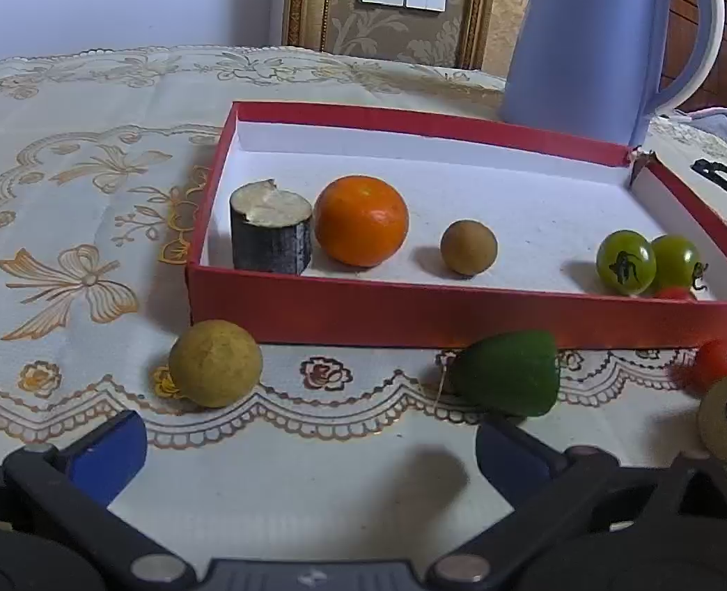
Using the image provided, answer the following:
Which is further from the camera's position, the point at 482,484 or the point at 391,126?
the point at 391,126

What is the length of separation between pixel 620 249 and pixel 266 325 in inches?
7.07

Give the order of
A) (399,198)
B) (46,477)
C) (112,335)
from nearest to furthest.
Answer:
(46,477), (112,335), (399,198)

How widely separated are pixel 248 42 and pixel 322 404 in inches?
34.48

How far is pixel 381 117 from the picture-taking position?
32.7cm

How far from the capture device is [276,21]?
81.5 centimetres

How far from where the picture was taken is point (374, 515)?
0.142 meters

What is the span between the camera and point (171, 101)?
0.395 meters

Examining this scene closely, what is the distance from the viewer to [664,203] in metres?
0.339

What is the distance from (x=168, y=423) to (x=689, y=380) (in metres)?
0.226

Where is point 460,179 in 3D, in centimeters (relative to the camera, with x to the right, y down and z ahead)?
(6.4, -7.5, 32.9)

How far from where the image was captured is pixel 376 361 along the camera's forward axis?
0.631 feet

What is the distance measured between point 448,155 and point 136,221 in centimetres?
20.8

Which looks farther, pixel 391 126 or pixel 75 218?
pixel 391 126

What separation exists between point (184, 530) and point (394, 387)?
8.9 centimetres

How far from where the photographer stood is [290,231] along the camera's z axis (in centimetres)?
20.2

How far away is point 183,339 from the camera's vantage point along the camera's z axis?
0.156m

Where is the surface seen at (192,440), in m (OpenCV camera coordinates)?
(-0.053, 0.045, 0.151)

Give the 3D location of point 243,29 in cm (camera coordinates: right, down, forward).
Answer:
(-21.0, -48.6, 84.2)

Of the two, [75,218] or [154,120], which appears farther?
[154,120]

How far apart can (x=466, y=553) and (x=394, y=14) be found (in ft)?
3.129

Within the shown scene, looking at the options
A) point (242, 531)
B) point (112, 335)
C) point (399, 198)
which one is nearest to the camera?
point (242, 531)

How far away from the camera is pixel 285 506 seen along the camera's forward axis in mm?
139
